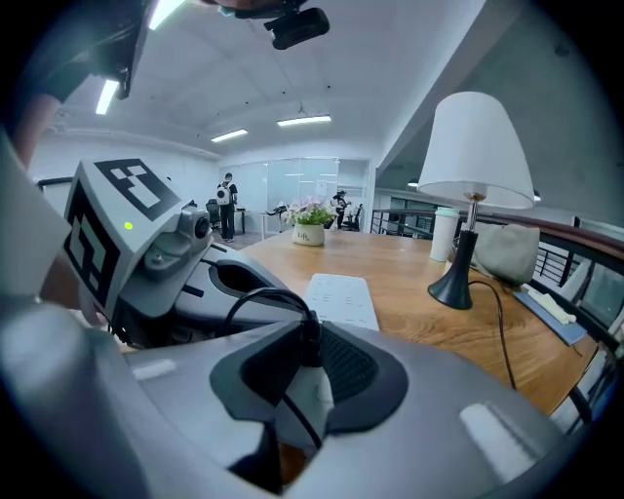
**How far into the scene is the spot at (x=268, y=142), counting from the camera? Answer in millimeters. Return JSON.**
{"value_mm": 3831}

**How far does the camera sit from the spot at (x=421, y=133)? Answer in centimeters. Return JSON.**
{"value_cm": 246.1}

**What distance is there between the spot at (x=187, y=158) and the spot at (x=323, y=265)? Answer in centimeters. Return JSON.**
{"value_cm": 564.6}

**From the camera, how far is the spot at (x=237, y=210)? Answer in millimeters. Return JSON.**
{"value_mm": 4231}

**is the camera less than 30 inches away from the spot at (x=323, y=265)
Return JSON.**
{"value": true}

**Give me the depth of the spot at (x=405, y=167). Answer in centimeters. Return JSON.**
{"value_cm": 454.2}

